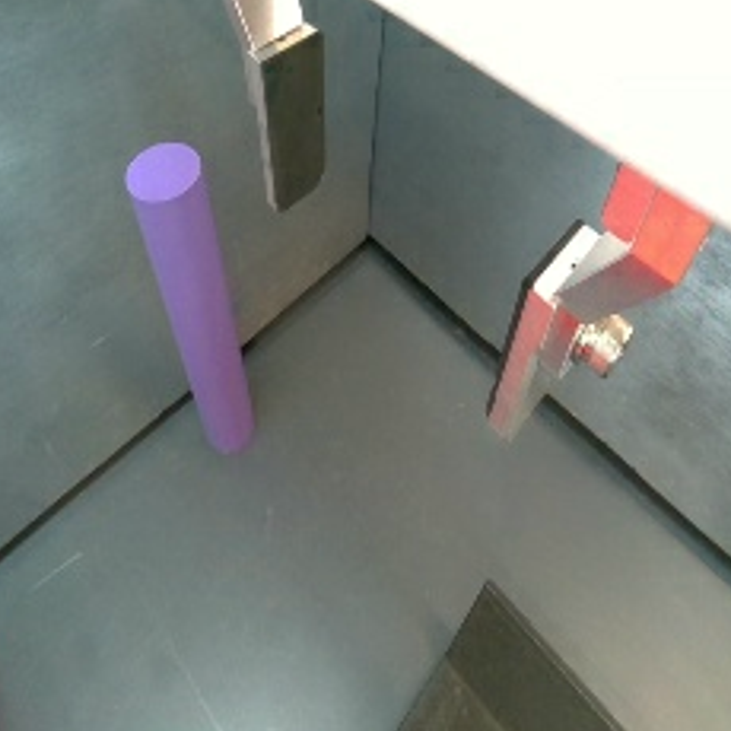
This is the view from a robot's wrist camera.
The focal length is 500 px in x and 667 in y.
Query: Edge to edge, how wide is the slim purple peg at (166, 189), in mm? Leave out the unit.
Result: 29
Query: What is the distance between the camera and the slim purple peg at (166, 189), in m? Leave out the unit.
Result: 0.211
